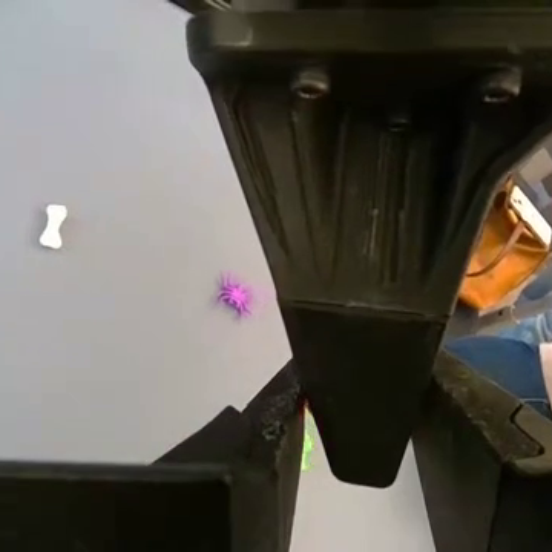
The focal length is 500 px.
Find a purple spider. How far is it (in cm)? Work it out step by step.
Pixel: (233, 290)
Endpoints: (219, 284), (251, 306)
Apparent size = √((251 − 219)² + (306 − 284)²) = 39 px
True size ≈ 2.4 cm
Depth = focal length × true size ÷ apparent size = 500 × 2.4 ÷ 39 = 30.8 cm
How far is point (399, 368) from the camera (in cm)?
7.9
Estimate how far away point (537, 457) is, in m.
0.059
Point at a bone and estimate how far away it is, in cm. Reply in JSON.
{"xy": [57, 212], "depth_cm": 25.4}
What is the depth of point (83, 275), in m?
0.247
